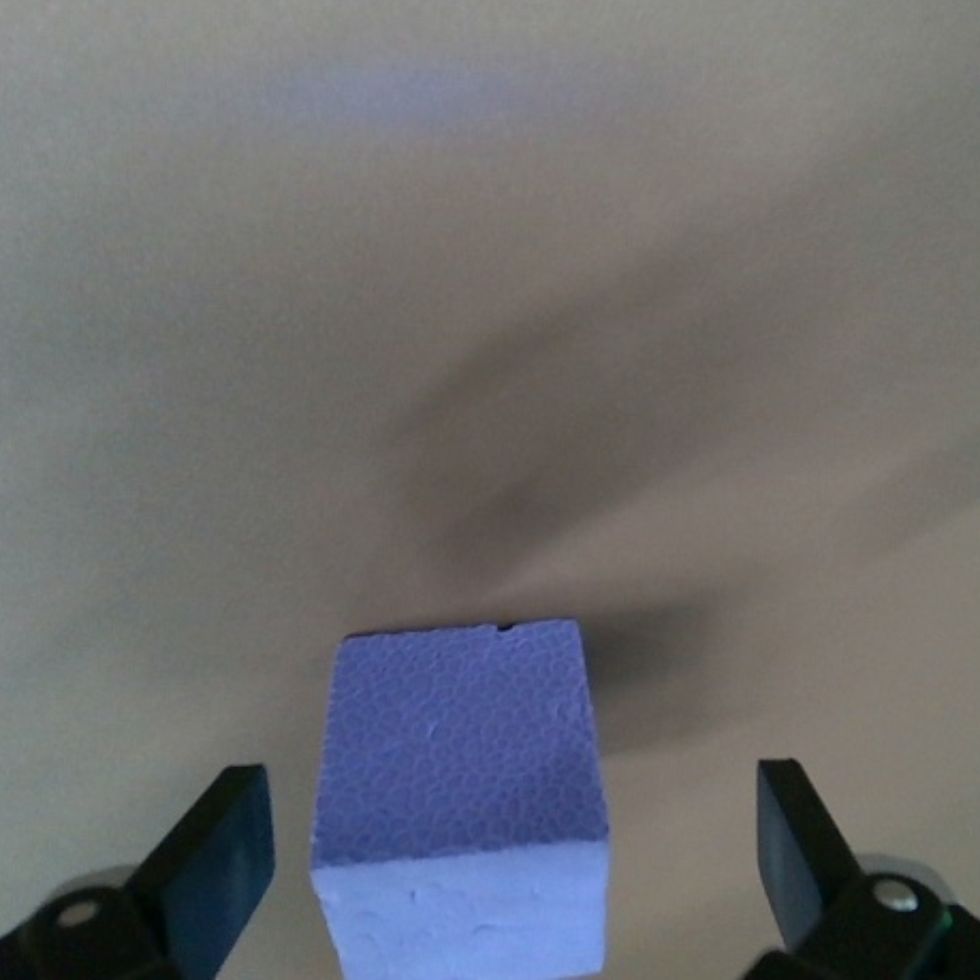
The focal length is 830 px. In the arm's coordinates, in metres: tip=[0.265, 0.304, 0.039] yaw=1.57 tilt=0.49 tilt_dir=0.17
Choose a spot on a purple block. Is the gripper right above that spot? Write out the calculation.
Purple block: pixel (460, 850)
Going straight down, the gripper lands at: (516, 769)
Offset right in the image ≈ -0.011 m
Offset up in the image ≈ -0.005 m
Image right, in the arm's axes = (cos(yaw), sin(yaw)) = (cos(1.57), sin(1.57)) = (0.001, 1.000)
Image up, in the arm's axes = (-sin(yaw), cos(yaw)) = (-1.000, 0.001)
Move = offset right × image right + offset up × image up = -0.011 × (0.001, 1.000) + (-0.005) × (-1.000, 0.001) = (0.005, -0.011) m
New position = tip + move = (0.265, 0.304) + (0.005, -0.011) = (0.270, 0.293) m
Distance to move = √(0.005² + (-0.011)²) = 0.012 m
Lined up (within 0.02 m)? 0.012 < 0.02, so yes
